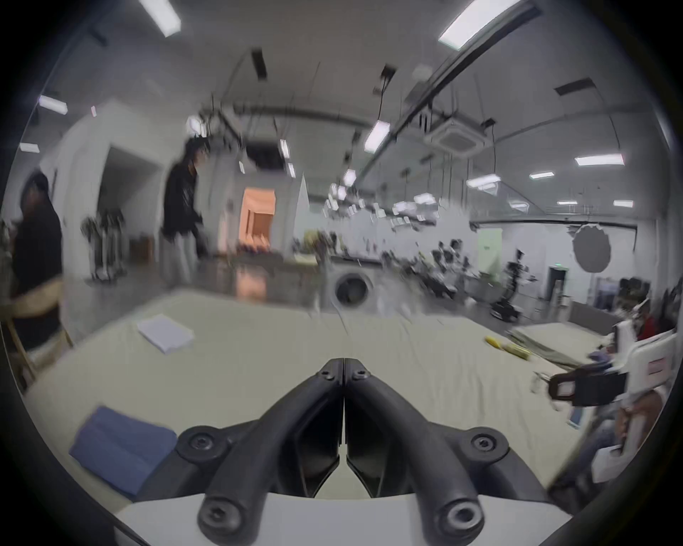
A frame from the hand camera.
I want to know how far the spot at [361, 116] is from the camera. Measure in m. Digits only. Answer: 5.24
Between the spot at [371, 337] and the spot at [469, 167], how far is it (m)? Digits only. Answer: 8.90
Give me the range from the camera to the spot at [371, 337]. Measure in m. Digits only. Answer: 0.88
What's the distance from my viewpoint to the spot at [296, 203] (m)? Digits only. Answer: 6.54
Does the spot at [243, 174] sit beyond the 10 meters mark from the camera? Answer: No.
